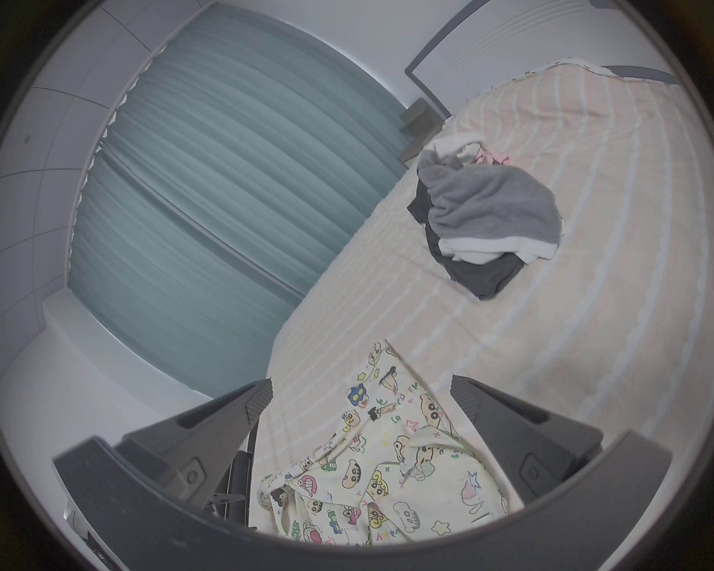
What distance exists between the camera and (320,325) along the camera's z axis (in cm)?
76.8

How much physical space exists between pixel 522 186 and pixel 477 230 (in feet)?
0.352

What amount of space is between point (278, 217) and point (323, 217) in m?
0.324

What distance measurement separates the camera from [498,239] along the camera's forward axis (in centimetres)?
25.5

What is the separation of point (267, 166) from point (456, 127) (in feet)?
3.806

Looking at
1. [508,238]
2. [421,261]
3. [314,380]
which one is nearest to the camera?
[508,238]

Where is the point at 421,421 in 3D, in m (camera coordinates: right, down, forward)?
(0.096, 0.202, 0.240)

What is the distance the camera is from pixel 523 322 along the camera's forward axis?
20.5cm

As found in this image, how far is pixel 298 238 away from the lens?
1343 millimetres

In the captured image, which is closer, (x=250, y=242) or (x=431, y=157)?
(x=431, y=157)

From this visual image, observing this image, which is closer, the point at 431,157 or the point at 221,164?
the point at 431,157

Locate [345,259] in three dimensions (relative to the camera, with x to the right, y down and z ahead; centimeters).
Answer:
(-6.1, -13.6, 100.3)

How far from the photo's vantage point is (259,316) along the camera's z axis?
1.471 meters

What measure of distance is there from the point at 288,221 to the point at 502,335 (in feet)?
4.493

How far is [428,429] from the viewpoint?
222 millimetres

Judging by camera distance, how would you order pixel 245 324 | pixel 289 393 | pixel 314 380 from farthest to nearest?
1. pixel 245 324
2. pixel 289 393
3. pixel 314 380

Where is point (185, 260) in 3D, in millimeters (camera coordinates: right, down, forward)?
(-1321, -191, 1165)

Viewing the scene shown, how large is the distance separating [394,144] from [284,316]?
167.1 centimetres

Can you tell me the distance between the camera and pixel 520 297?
22.3 cm

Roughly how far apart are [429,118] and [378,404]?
1639 millimetres

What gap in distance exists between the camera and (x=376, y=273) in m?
0.625

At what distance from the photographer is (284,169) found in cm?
115.3

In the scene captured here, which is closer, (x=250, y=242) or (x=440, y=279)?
(x=440, y=279)
